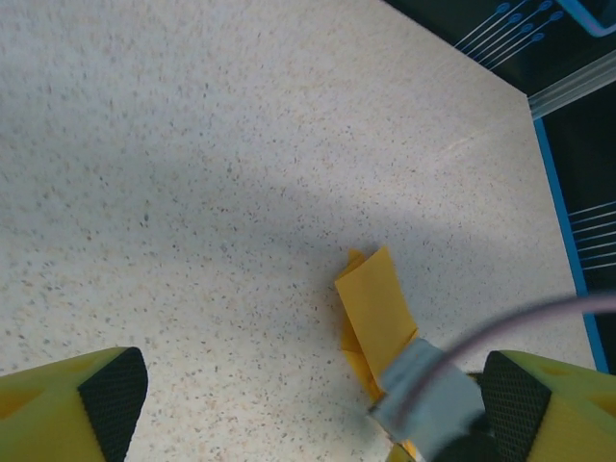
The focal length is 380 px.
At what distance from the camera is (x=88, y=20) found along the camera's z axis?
0.982 feet

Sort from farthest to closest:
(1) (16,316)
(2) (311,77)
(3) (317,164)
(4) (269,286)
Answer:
(2) (311,77) → (3) (317,164) → (4) (269,286) → (1) (16,316)

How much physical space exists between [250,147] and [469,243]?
32.8 cm

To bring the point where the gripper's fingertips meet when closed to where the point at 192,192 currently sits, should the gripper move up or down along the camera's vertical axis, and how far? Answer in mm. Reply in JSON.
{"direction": "up", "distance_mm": 65}

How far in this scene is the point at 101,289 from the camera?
251 millimetres

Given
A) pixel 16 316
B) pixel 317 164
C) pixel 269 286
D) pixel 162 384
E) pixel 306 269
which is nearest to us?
pixel 16 316

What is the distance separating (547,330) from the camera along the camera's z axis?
0.56 meters

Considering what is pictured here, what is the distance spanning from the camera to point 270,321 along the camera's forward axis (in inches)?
12.34

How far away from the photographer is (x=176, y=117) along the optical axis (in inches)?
12.56

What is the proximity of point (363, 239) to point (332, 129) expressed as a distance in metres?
0.13

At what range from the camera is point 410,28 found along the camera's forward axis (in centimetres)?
59.1

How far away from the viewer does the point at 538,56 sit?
0.71 m

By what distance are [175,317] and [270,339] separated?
0.08 m

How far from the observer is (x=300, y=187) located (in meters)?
0.37

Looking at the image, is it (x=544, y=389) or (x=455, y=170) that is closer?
(x=544, y=389)

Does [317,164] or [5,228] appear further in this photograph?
[317,164]

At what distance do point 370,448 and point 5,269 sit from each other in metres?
0.31

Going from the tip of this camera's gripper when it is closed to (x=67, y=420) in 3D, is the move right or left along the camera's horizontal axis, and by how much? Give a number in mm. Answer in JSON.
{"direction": "left", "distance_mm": 44}

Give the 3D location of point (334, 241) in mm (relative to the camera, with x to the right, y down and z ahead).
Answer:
(27, 11, 377)

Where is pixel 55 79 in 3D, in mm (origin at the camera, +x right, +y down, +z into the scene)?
(-186, -111, 273)

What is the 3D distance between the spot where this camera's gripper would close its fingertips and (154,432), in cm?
20.8

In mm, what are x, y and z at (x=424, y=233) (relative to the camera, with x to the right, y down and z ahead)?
(144, 4, 461)

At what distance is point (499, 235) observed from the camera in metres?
0.56

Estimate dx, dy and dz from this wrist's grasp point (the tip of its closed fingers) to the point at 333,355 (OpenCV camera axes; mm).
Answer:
(22, 79, 245)

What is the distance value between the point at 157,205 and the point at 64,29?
0.15 m

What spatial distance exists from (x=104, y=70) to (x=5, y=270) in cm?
16.8

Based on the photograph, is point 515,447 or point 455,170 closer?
point 515,447
